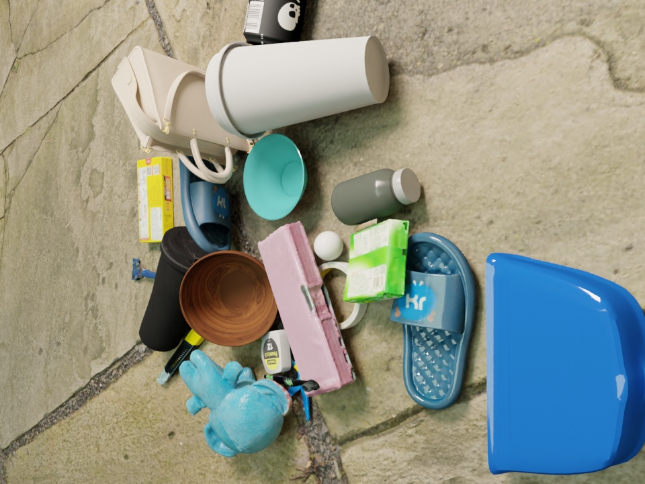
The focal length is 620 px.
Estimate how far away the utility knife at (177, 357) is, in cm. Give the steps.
Edges: (198, 334), (157, 383)
Physical size across the view ≈ 11.1 cm
Size in pixels = √((198 - 157)² + (383 - 334)²) = 64 px
Depth = focal length · physical size / size in pixels = 620 · 11.1 / 64 = 107.5 cm
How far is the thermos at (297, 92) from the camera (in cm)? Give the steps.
Edges: (204, 91), (389, 82)
Physical size across the view ≈ 24.3 cm
Size in pixels = √((389 - 204)² + (91 - 82)²) = 185 px
Depth = focal length · physical size / size in pixels = 620 · 24.3 / 185 = 81.4 cm
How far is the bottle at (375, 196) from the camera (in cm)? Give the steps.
Edges: (332, 210), (419, 181)
Physical size across the view ≈ 11.5 cm
Size in pixels = √((419 - 332)² + (210 - 181)²) = 92 px
Depth = focal length · physical size / size in pixels = 620 · 11.5 / 92 = 77.5 cm
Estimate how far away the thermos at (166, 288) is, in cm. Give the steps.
Edges: (185, 227), (155, 350)
Physical size across the view ≈ 21.1 cm
Size in pixels = √((185 - 155)² + (350 - 227)²) = 127 px
Depth = focal length · physical size / size in pixels = 620 · 21.1 / 127 = 103.0 cm
